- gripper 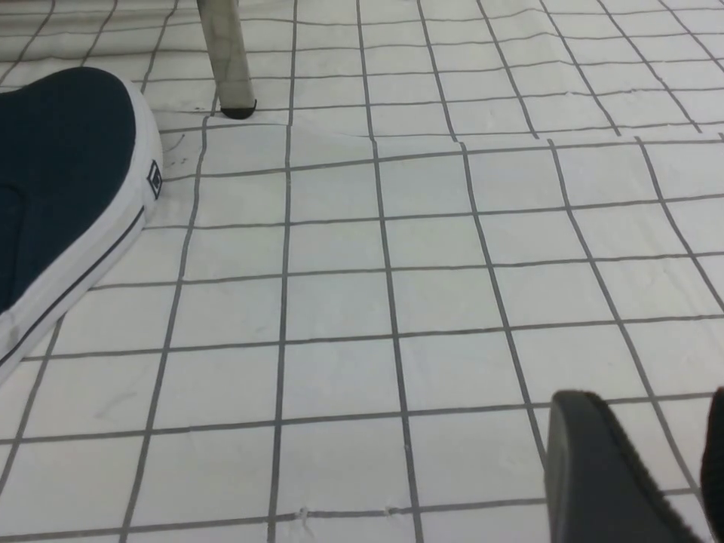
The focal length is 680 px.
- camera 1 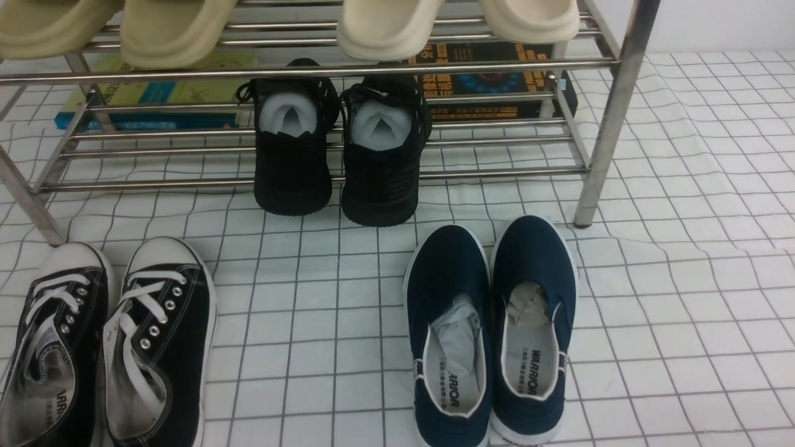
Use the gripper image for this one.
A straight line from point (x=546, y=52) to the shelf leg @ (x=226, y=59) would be 24 centimetres long.
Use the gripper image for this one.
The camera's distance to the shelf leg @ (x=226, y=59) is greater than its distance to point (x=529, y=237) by 8 centimetres.
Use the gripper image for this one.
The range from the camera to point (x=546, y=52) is 52 centimetres.
